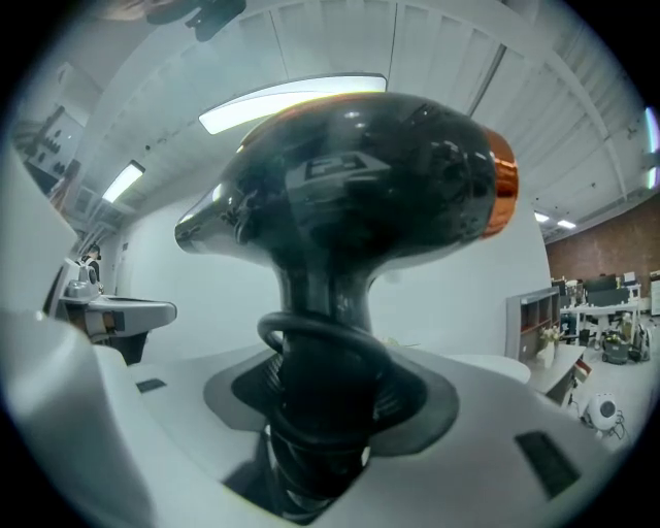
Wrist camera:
In this picture, how far from the camera is the spot at pixel x=194, y=290? I need it in cm. Answer: ~91.3 cm
Can you tell me which is farther away, the spot at pixel x=212, y=179 or the spot at pixel x=219, y=274? Answer: The spot at pixel x=212, y=179
What's the camera's distance to the spot at pixel x=375, y=297? I need it in cm. Answer: ~89.1 cm
